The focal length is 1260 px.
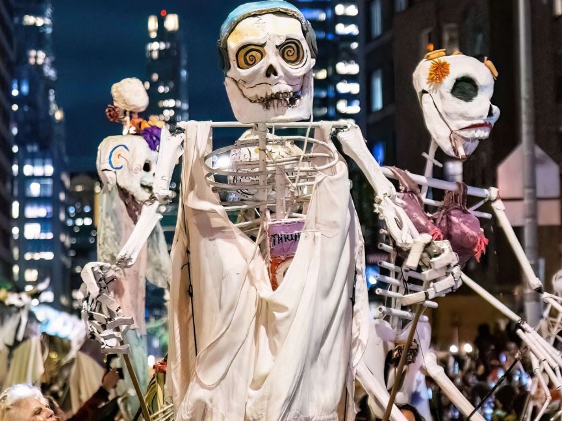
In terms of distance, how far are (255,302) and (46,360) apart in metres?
6.39

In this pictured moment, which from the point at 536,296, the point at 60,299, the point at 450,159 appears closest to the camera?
the point at 536,296

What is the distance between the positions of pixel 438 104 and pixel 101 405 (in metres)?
2.70

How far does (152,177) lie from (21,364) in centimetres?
728

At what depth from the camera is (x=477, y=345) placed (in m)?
13.5

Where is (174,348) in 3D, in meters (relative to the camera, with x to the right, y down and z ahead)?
(-0.38, 0.50, 4.49)

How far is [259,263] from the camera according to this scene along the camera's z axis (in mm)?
4289

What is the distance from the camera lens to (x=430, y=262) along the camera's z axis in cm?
413

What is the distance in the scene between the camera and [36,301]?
703 inches

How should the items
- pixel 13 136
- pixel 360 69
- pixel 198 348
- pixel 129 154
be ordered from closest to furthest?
pixel 198 348, pixel 129 154, pixel 360 69, pixel 13 136

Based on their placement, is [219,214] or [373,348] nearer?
[219,214]

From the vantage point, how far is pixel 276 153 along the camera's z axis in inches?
177

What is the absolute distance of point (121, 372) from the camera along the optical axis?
7465 mm

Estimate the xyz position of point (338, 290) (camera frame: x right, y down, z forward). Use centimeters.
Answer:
(19, 27, 421)

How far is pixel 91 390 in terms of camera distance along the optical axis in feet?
29.3

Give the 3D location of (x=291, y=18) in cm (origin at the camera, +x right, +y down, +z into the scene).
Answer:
(4, -68, 444)

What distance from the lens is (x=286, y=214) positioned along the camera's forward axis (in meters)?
4.49

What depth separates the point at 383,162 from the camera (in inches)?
513

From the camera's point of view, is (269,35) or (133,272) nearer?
(269,35)

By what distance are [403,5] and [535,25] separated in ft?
6.25

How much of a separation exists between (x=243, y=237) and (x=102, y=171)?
2.69 m

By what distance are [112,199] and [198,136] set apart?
2.80 metres

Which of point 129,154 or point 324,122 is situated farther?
point 129,154
